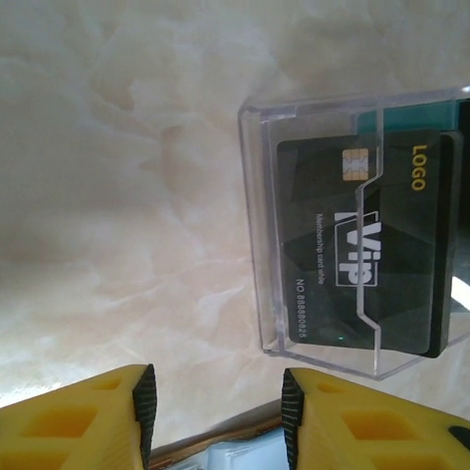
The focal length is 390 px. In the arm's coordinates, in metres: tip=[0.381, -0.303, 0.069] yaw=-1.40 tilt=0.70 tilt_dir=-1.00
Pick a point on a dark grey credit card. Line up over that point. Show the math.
Dark grey credit card: pixel (321, 171)
Where the gripper would land: (127, 318)
Error right in the image ≈ 0.066 m
Error up in the image ≈ 0.049 m
Image right, in the arm's axes = (cos(yaw), sin(yaw)) = (cos(-1.40), sin(-1.40)) = (0.170, -0.985)
Image up, in the arm's axes = (-sin(yaw), cos(yaw)) = (0.985, 0.170)
Move = error right * image right + error up * image up = 0.066 * (0.170, -0.985) + 0.049 * (0.985, 0.170) = (0.059, -0.057) m
Target = tip + move = (0.381, -0.303) + (0.059, -0.057) = (0.440, -0.360) m
Distance to move = sqrt(0.059^2 + (-0.057)^2) = 0.082 m
Lined up to begin with (within 0.02 m)? 0.082 >= 0.02, so no
